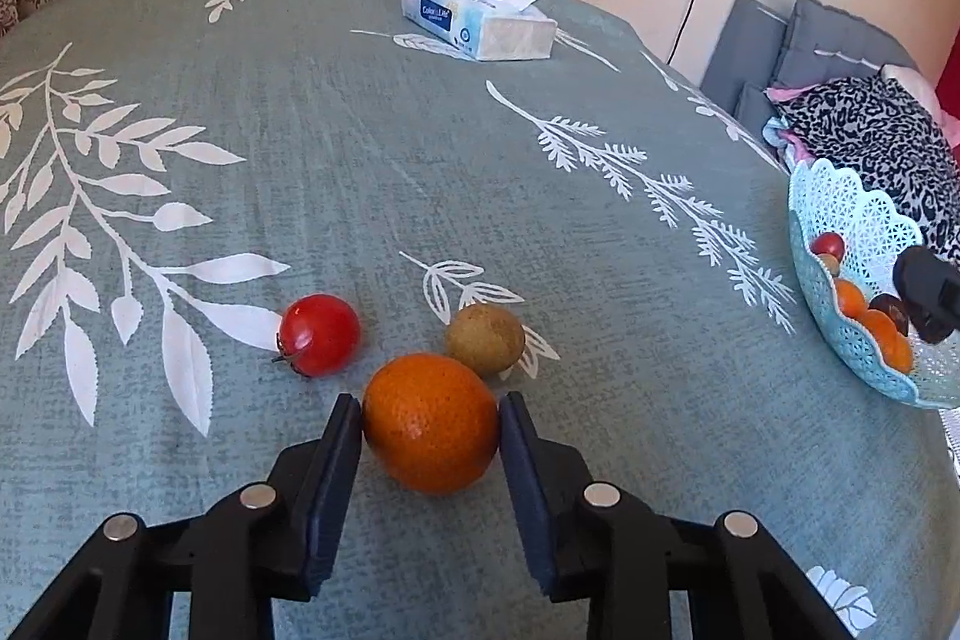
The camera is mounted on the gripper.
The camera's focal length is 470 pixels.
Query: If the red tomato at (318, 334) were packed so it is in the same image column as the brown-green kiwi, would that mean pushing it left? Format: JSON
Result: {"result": "no"}
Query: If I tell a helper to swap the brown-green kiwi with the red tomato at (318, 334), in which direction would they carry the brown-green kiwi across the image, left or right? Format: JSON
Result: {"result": "left"}
